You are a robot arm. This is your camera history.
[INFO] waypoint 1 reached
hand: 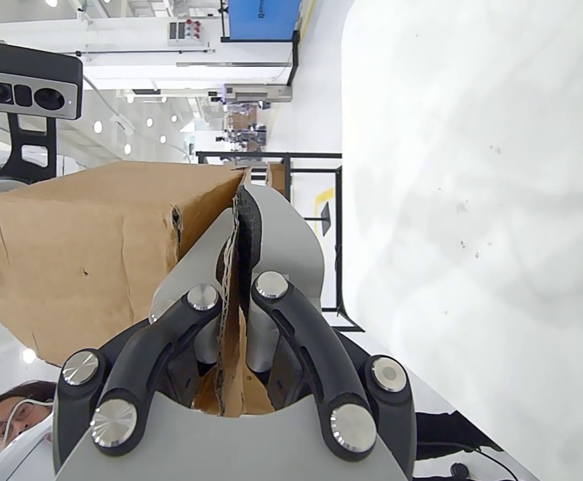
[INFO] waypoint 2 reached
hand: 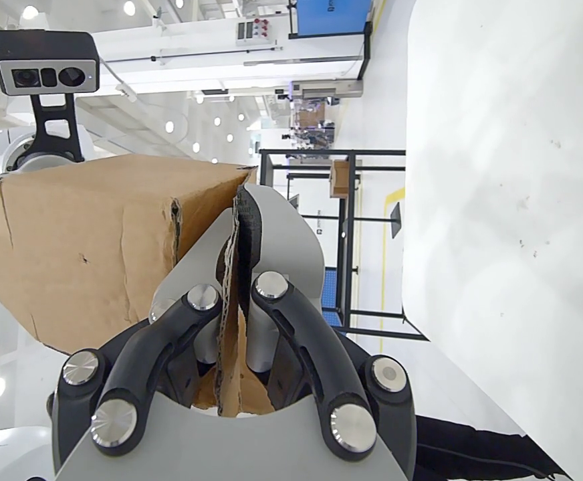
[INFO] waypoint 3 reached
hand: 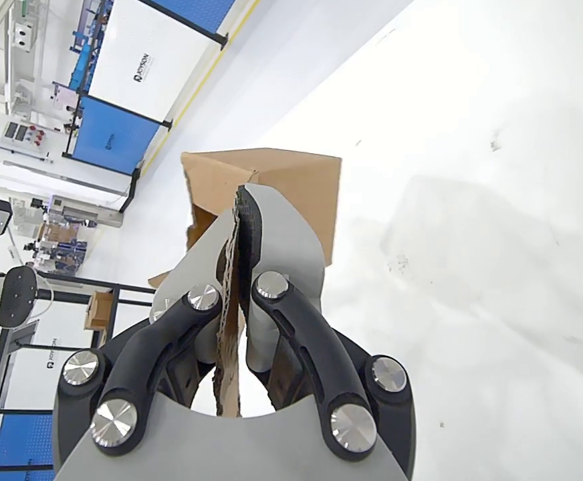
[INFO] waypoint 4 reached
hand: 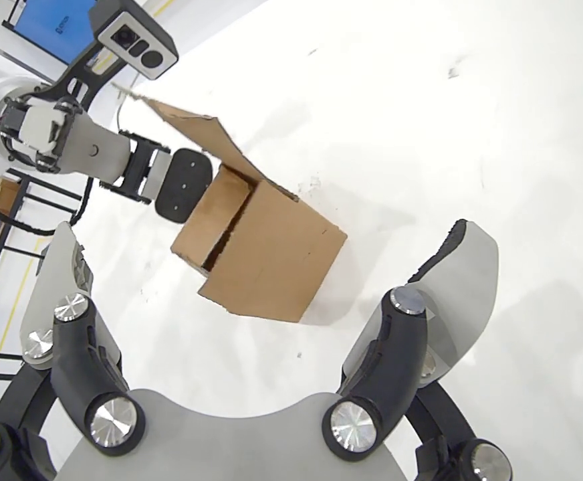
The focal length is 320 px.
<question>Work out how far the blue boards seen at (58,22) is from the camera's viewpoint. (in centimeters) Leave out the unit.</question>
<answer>279</answer>
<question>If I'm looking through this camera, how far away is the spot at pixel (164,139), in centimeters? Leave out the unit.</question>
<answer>50</answer>
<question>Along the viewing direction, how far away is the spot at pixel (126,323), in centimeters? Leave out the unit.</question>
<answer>41</answer>
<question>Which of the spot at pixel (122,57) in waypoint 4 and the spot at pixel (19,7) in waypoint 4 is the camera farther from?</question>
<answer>spot at pixel (19,7) in waypoint 4</answer>
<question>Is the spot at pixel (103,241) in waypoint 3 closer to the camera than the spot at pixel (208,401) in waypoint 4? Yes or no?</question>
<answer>No</answer>
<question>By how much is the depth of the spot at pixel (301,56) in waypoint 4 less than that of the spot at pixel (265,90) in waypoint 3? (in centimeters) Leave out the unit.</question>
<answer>172</answer>
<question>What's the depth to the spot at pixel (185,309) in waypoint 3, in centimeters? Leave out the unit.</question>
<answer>8</answer>
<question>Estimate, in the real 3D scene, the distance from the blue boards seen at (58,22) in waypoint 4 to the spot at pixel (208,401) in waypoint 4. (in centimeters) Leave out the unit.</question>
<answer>418</answer>
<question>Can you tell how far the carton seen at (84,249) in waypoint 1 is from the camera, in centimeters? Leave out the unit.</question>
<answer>10</answer>
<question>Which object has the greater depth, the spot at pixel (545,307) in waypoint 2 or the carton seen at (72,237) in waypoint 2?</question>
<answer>spot at pixel (545,307) in waypoint 2</answer>
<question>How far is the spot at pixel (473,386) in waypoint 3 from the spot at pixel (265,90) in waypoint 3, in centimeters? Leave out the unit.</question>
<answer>213</answer>
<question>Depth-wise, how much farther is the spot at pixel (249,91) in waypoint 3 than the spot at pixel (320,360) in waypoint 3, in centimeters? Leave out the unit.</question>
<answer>219</answer>
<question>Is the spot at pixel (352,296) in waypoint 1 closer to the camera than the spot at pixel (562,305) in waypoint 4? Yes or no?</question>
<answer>No</answer>
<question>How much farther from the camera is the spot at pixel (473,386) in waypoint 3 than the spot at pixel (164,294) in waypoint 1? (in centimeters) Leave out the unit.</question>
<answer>20</answer>
